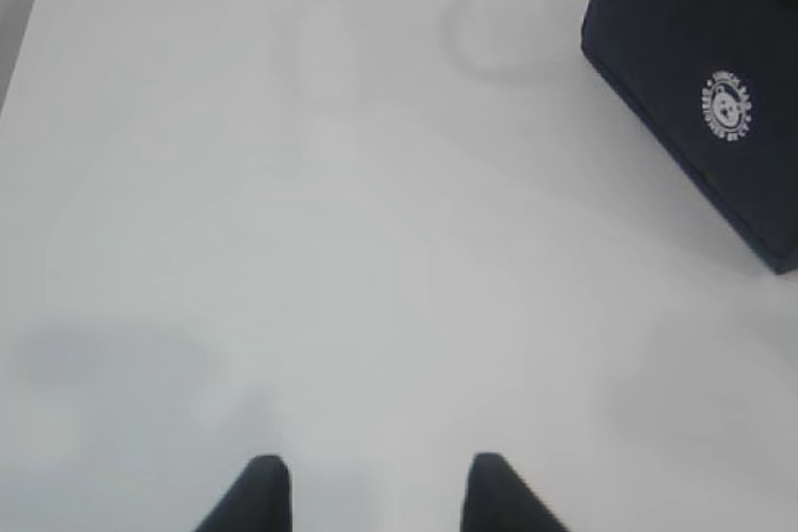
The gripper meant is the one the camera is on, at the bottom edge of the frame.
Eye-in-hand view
Tell me which way, left or right, the TCP should go for the bag at x=750, y=83. right
How far ahead of your fingertips is the bag at x=750, y=83, counting only the way the gripper faces? 290 millimeters
